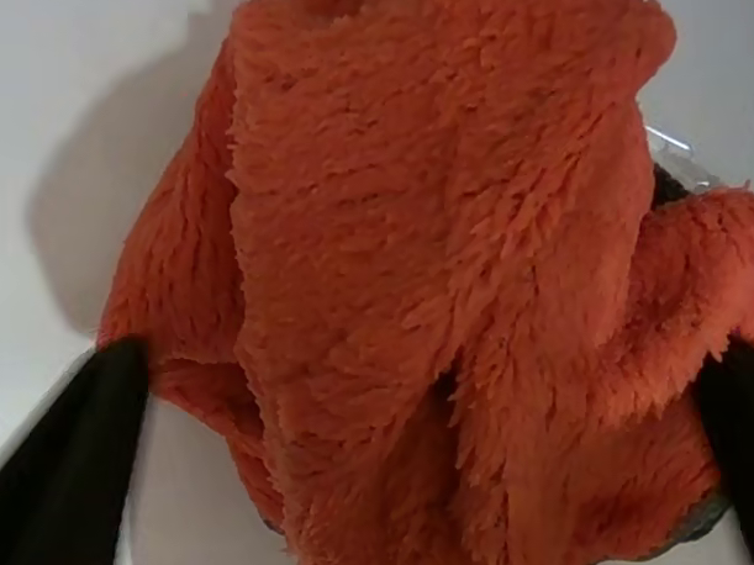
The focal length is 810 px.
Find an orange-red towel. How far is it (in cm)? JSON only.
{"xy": [425, 310], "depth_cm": 10.0}
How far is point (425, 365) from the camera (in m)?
0.102
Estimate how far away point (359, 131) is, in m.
0.102
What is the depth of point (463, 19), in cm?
10.0
